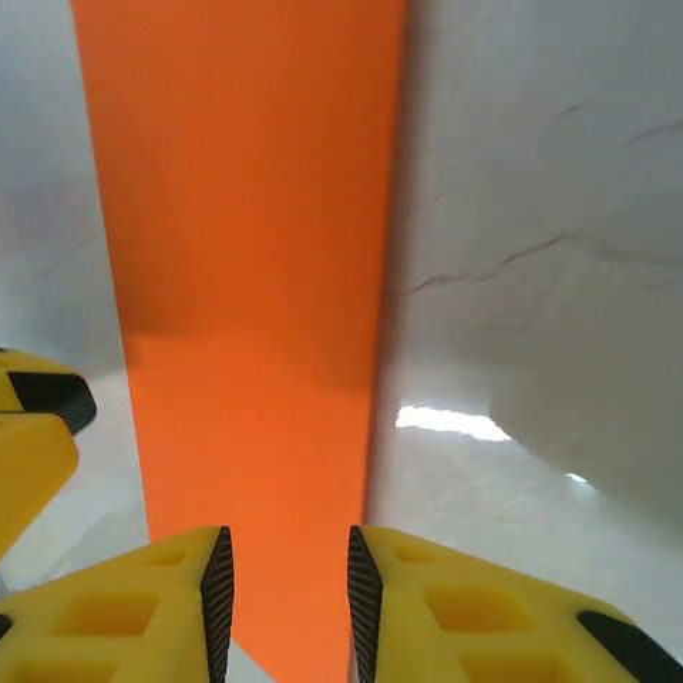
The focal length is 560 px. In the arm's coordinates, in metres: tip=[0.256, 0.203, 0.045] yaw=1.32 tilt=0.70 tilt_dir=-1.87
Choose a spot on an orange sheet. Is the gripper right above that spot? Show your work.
Orange sheet: at (241, 113)
Spot straight below the gripper: (400, 452)
Offset right in the picture: about -0.041 m
Offset up in the picture: about 0.066 m
Picture right, in the arm's axes = (cos(yaw), sin(yaw)) = (cos(1.32), sin(1.32)) = (0.248, 0.969)
Picture up, in the arm's axes = (-sin(yaw), cos(yaw)) = (-0.969, 0.248)
Move = offset right * picture right + offset up * picture up = -0.041 * (0.248, 0.969) + 0.066 * (-0.969, 0.248) = (-0.074, -0.023) m
Target = tip + move = (0.256, 0.203) + (-0.074, -0.023) = (0.182, 0.180) m
Length of the move = sqrt((-0.074)^2 + (-0.023)^2) = 0.077 m
Lined up (within 0.02 m)? 0.077 >= 0.02, so no
